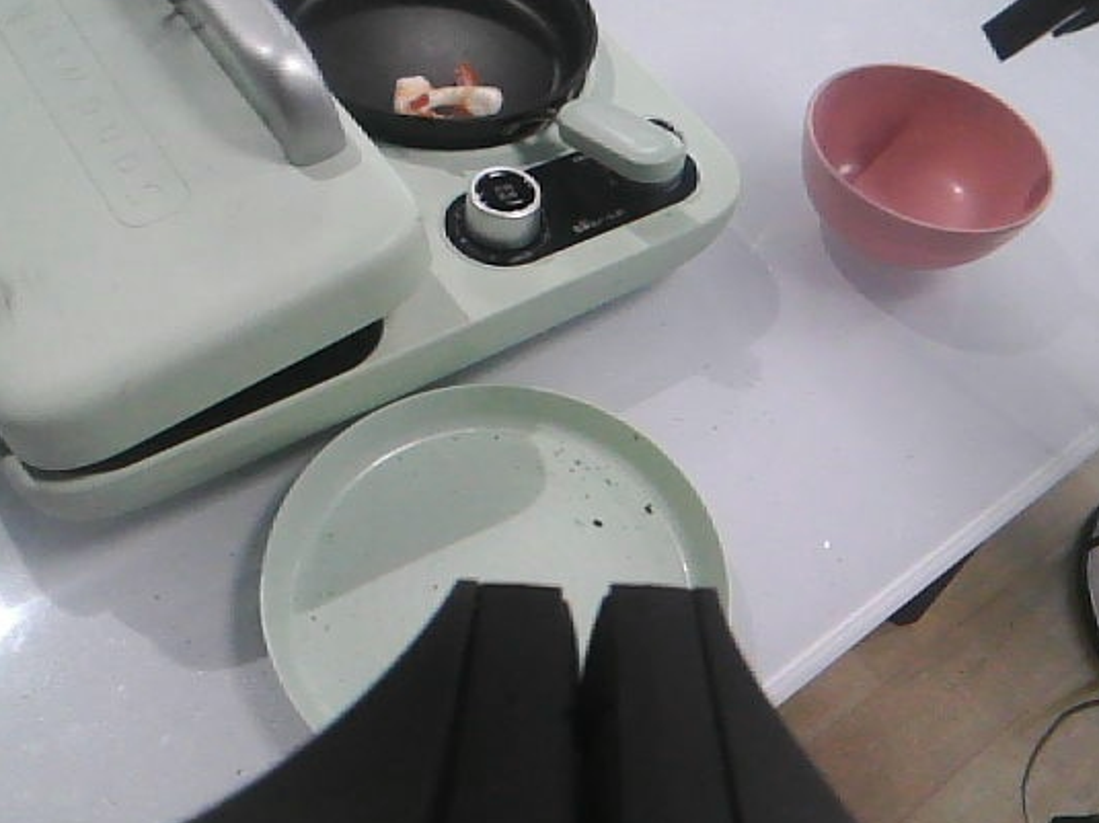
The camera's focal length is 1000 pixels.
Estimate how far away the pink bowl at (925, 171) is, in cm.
55.3
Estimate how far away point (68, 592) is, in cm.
39.3
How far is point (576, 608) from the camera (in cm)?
41.4
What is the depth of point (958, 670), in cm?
128.0
